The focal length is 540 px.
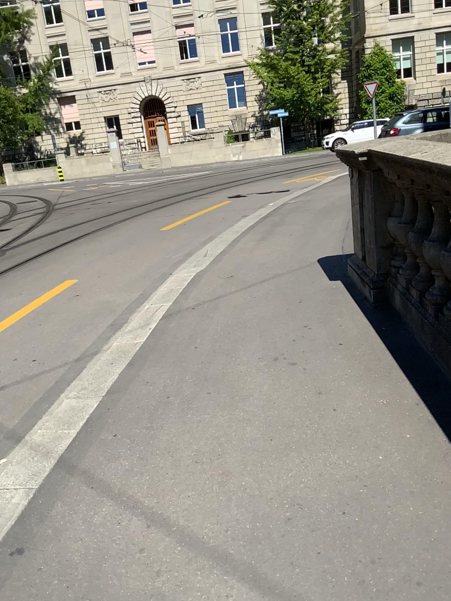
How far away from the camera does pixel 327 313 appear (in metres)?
3.75

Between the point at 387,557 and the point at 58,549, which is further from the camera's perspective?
the point at 58,549

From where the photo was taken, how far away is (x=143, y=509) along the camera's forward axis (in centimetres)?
205

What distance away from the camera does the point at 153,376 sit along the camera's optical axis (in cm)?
314

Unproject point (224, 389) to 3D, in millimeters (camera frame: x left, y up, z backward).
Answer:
(7, -477, -2881)

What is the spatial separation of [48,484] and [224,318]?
6.08ft

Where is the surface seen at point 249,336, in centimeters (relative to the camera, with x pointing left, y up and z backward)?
(-16, -24, -351)

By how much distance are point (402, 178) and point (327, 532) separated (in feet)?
6.36

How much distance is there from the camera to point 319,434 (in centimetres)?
235

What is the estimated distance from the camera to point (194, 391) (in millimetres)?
2903

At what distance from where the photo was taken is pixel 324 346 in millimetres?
3237

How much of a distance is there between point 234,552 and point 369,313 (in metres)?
2.25

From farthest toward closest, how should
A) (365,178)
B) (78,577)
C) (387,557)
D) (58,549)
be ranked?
(365,178) > (58,549) > (78,577) > (387,557)

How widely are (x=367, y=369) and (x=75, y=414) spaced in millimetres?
1577

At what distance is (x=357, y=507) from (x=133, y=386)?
5.04ft

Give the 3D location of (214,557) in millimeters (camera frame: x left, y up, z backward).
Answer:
(37, -844, -1771)

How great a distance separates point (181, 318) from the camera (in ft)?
13.0

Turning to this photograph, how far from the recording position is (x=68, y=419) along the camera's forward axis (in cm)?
279

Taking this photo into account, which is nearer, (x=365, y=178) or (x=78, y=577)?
(x=78, y=577)

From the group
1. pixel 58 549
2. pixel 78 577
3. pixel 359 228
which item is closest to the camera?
pixel 78 577

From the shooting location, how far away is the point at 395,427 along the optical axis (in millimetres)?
2322

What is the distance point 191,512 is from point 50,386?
180 centimetres

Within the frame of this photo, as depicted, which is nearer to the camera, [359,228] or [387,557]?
[387,557]
